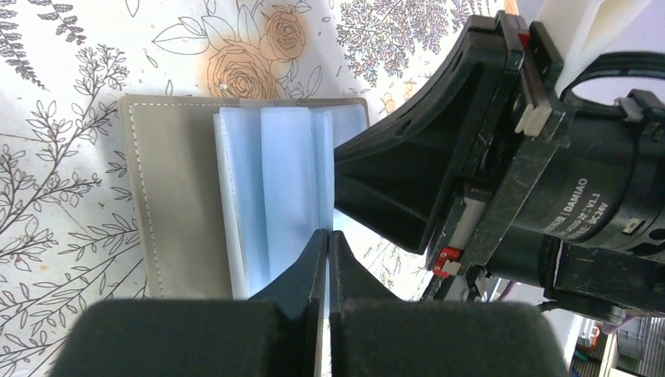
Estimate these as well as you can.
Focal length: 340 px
depth reading for the surface at column 318, row 49 (cm) ... 21
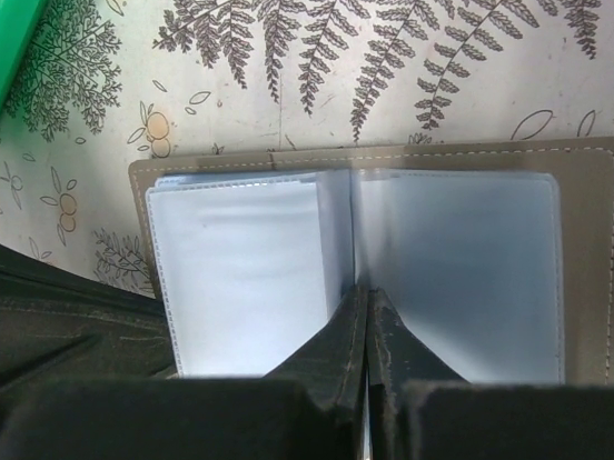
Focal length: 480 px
depth reading for the surface at column 606, row 153 (cm) ... 11
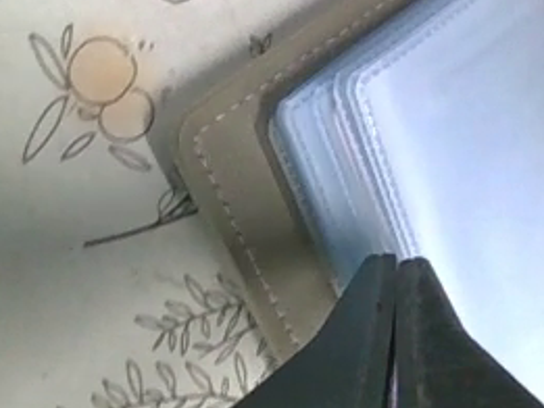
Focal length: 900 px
depth reading for the surface at column 280, row 194 (cm) ... 15
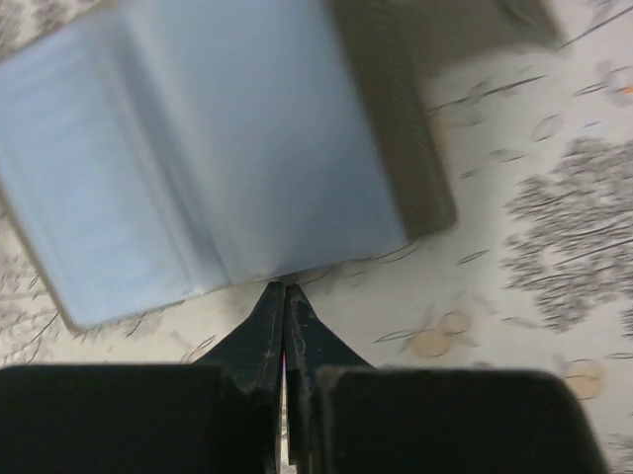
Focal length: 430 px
depth reading for the surface at column 308, row 254 (cm) ... 14
